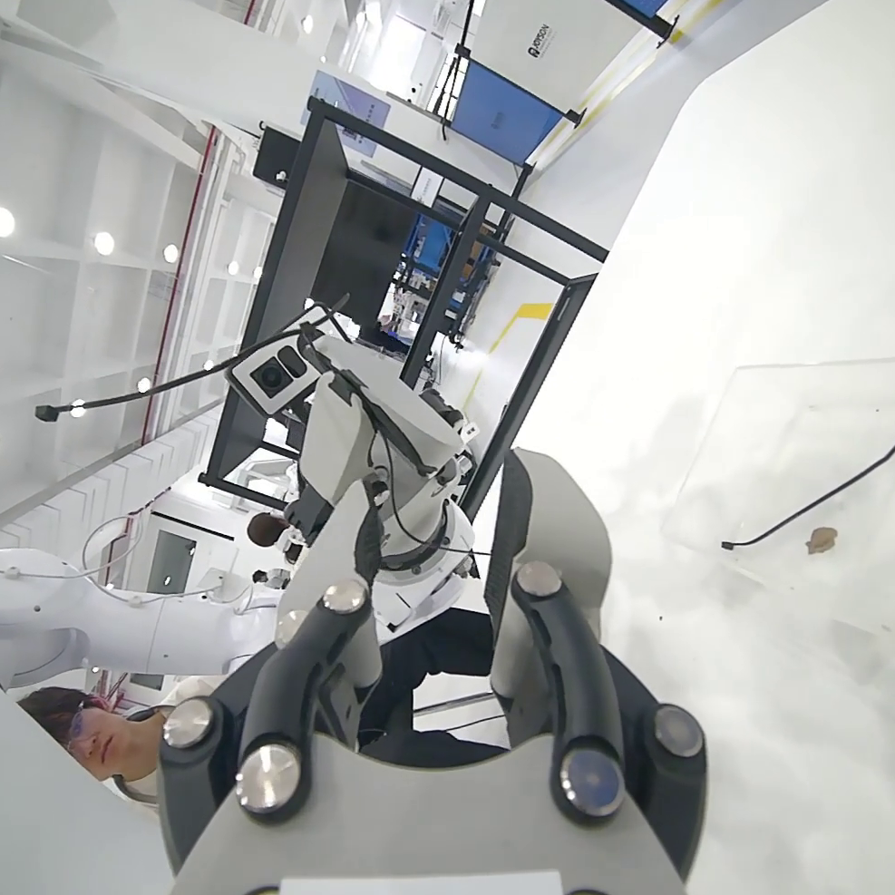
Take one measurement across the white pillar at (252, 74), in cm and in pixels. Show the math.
Actual size: about 44.8 cm
Edge pixels: (233, 123), (269, 35)
Size in pixels = sqrt((269 - 233)^2 + (123 - 35)^2) = 95 px
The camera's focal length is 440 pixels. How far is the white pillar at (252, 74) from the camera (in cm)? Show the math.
Distance = focal length * actual size / size in pixels = 440 * 44.8 / 95 = 207.5 cm
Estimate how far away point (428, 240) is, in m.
2.428
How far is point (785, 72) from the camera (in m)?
0.316
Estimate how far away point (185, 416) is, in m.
4.241
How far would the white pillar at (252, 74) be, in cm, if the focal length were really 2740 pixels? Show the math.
Distance = focal length * actual size / size in pixels = 2740 * 44.8 / 95 = 1292.1 cm
